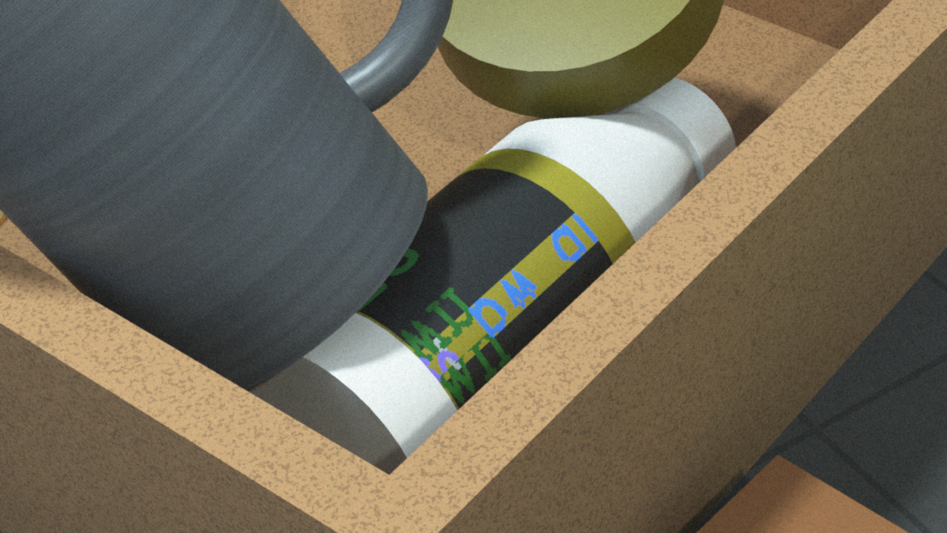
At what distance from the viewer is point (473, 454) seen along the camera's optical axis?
0.999ft

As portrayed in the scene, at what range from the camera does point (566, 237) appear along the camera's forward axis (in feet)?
1.249

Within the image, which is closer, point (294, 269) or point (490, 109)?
point (294, 269)

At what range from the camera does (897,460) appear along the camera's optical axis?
399 mm

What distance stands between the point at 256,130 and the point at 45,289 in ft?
0.159

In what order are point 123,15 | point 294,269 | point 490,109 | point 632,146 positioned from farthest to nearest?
point 490,109, point 632,146, point 294,269, point 123,15

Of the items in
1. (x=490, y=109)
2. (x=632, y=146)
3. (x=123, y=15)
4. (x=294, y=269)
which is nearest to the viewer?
(x=123, y=15)

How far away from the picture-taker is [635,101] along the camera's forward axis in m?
0.425

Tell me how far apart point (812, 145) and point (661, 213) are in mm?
46

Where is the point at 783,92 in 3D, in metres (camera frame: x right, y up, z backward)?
(0.081, 0.046, -0.490)

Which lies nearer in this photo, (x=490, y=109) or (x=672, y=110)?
(x=672, y=110)

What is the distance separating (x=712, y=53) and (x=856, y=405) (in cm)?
12.9

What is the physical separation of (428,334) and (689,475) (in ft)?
0.198

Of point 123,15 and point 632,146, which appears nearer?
point 123,15

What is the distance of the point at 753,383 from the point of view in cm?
37.9

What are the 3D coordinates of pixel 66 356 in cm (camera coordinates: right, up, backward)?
(-7.1, -1.6, -32.6)

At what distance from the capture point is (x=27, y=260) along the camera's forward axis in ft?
1.489

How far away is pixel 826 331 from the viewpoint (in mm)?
402

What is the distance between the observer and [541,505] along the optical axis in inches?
12.60

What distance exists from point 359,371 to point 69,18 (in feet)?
0.280

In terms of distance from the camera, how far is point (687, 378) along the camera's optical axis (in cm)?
35.0

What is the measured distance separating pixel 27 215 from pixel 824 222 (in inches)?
6.12

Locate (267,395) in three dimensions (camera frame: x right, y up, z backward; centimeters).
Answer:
(-4.1, -2.6, -37.1)
